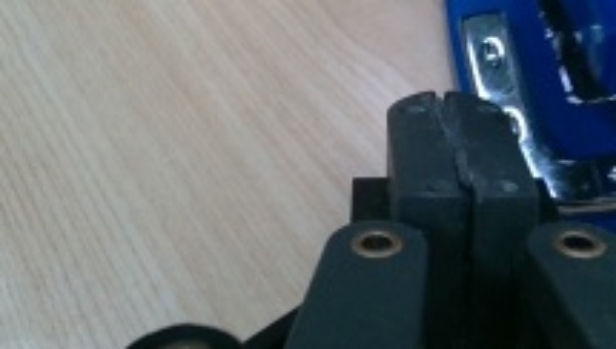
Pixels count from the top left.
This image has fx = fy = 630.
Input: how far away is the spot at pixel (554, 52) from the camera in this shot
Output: Approx. 11.4 cm.
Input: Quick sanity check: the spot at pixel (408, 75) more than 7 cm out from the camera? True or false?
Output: True.
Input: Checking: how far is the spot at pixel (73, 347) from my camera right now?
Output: Approx. 13.2 cm.
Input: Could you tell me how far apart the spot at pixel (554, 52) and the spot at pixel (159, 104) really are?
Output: Approx. 9.3 cm.
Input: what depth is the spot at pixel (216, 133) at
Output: Approx. 14.8 cm.
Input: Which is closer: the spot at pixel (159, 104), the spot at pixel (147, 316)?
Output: The spot at pixel (147, 316).
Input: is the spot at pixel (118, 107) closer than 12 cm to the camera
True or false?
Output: False.
